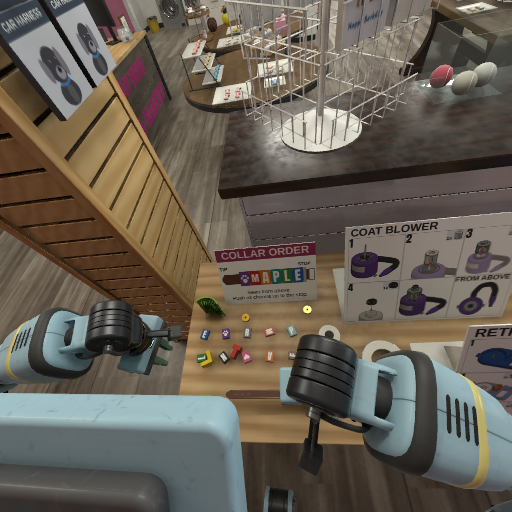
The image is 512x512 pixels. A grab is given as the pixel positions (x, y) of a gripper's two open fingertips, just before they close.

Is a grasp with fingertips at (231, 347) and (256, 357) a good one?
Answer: Yes

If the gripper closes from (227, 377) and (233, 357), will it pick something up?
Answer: No

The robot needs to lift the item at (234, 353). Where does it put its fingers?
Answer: [[229, 350], [257, 358]]

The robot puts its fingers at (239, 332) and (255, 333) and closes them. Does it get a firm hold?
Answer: Yes

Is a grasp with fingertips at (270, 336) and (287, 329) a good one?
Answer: No

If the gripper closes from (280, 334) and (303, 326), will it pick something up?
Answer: Yes

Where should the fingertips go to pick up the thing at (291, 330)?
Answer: [[284, 333], [299, 327]]

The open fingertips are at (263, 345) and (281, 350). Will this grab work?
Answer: No

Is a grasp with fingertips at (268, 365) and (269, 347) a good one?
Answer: Yes

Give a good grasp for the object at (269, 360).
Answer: [[261, 354], [277, 357]]

